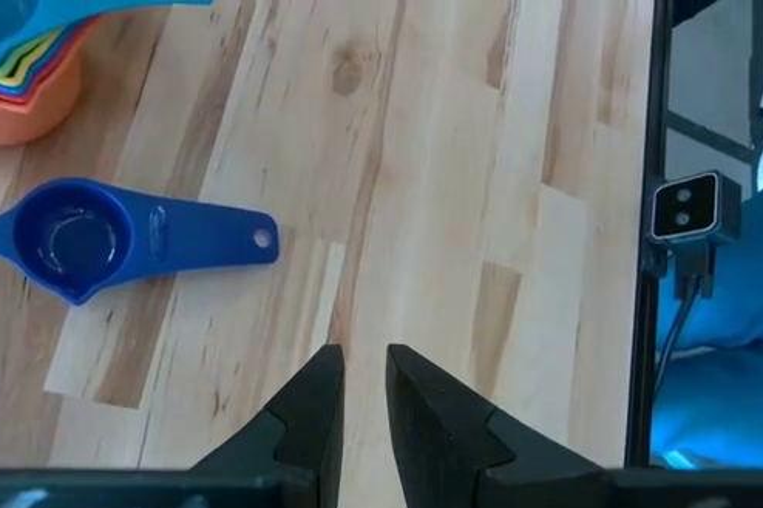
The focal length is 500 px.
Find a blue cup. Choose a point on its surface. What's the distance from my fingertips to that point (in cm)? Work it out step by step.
Where the fingertips would meet: pixel (370, 369), depth ≈ 11.0 cm
Blue cup: pixel (93, 237), depth ≈ 24.5 cm
Forward = object depth - fingertip depth = 24.5 - 11.0 = 13.5 cm
Right of the fingertips ≈ -12.4 cm
Down from the fingertips ≈ -4.1 cm
Straight-line distance = √(forward² + right² + down²) = √(13.5² + (-12.4)² + (-4.1)²) = 18.8 cm
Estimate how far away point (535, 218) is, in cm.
34.5
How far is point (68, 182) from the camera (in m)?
0.231
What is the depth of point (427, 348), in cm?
30.3
